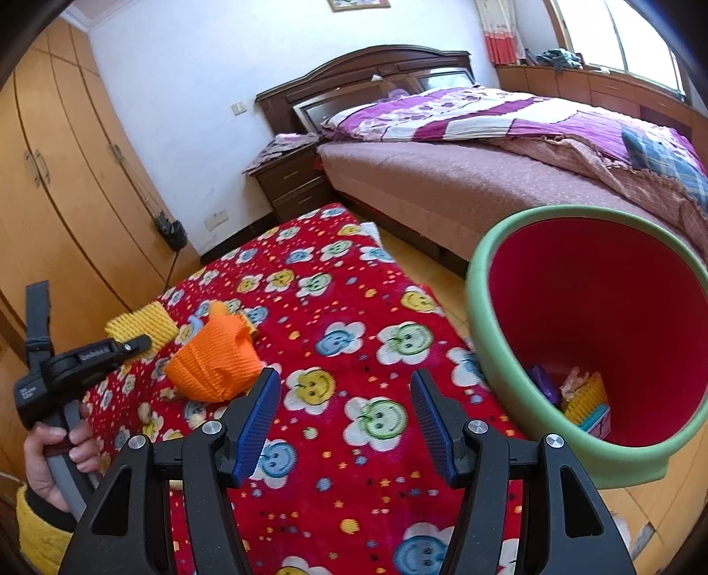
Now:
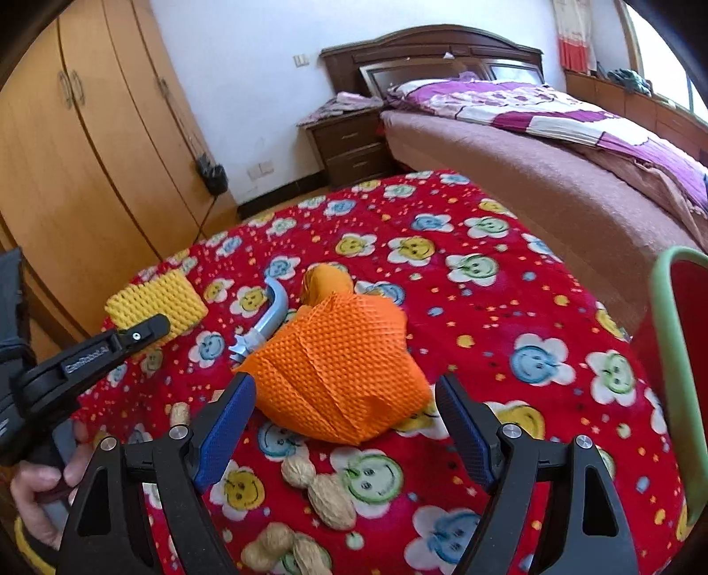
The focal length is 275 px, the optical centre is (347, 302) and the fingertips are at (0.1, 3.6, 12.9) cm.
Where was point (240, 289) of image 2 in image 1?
[181, 327]
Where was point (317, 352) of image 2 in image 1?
[197, 350]
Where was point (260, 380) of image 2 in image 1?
[175, 370]
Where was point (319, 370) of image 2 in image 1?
[198, 359]
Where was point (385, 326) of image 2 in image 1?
[225, 332]
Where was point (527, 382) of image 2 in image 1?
[324, 355]
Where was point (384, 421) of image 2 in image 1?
[231, 384]
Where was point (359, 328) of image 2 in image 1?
[213, 335]
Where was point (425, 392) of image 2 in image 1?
[253, 367]
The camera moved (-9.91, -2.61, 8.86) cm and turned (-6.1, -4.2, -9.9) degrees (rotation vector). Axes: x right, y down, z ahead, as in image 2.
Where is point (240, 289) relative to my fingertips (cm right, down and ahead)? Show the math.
In image 1: (181, 327)
Lens distortion: too large to triangulate
Depth by eye ≈ 24.8 cm
Right of the camera ≈ -10.2 cm
Down from the camera ≈ -1.2 cm
Offset = (right, down, depth) - fingertips = (-10.2, -1.2, 24.8) - (0.1, 3.6, 12.9) = (-10.3, -4.8, 11.9) cm
Between the fingers? no
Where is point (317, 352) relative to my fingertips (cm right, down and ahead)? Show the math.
In image 1: (197, 350)
Lens distortion: too large to triangulate
Depth by eye ≈ 12.1 cm
Right of the camera = (x - centre x) × depth / focal length = (317 - 347) × 12.1 / 275 = -1.3 cm
Down from the camera = (y - centre y) × depth / focal length = (352 - 302) × 12.1 / 275 = 2.2 cm
Offset = (right, down, depth) - fingertips = (-1.3, 2.2, 12.1) - (0.1, 3.6, 12.9) = (-1.4, -1.4, -0.8) cm
Between the fingers? maybe
